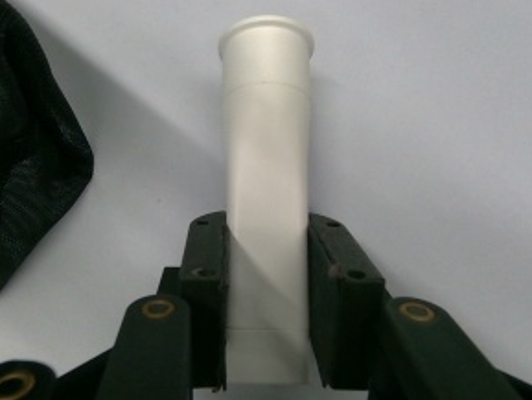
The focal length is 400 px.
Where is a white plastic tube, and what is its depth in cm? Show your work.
Location: (266, 45)
Edges: (229, 199), (306, 199)
Span in pixels = 306 - 229 = 77 px
Real span ≈ 1.7 cm
Distance from the camera = focal length × real span / span in pixels = 400 × 1.7 / 77 = 8.8 cm
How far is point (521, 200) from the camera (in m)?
0.12
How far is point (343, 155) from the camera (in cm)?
12.1
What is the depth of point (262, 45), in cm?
8.5
